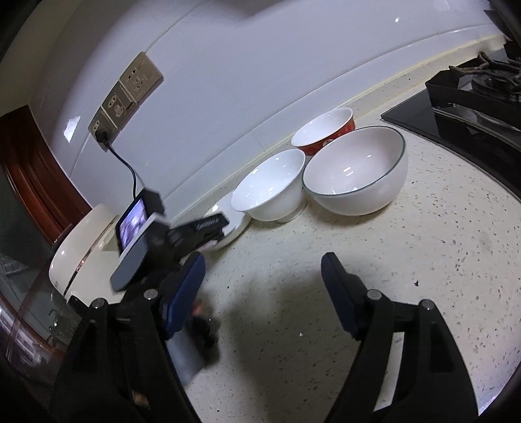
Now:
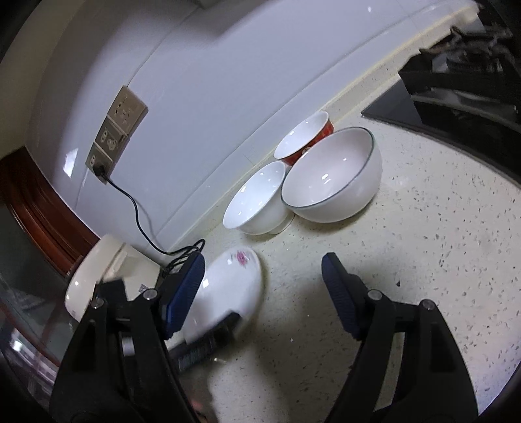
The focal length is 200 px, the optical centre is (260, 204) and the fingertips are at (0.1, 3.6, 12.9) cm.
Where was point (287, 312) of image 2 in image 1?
[297, 304]
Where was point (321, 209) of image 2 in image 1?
[345, 201]
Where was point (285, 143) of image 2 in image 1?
[303, 132]
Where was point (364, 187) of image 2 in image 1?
[390, 186]
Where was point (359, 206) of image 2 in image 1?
[382, 203]
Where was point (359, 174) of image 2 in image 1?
[390, 171]
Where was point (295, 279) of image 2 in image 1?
[307, 270]
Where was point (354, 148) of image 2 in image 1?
[380, 146]
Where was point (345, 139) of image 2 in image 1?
[371, 136]
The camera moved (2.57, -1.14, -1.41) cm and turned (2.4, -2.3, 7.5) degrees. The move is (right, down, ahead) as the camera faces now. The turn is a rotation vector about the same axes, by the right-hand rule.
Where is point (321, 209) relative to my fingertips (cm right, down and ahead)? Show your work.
In image 1: (345, 201)
Lens distortion: too large to triangulate
Estimated depth: about 15.6 cm
Right of the camera: about 5.0 cm
Down from the camera: about 0.4 cm
Offset = (right, down, depth) - fingertips = (5.0, 0.4, 15.6) - (0.1, 3.6, 12.9) = (4.9, -3.2, 2.7) cm
Would the fingertips close on that exact spot? no
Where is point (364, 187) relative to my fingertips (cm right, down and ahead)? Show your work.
In image 1: (390, 186)
Lens distortion: too large to triangulate
Estimated depth: about 14.1 cm
Right of the camera: about 8.2 cm
Down from the camera: about -1.3 cm
Offset = (right, down, depth) - fingertips = (8.2, -1.3, 14.1) - (0.1, 3.6, 12.9) = (8.1, -4.9, 1.2) cm
Would the fingertips close on that exact spot? no
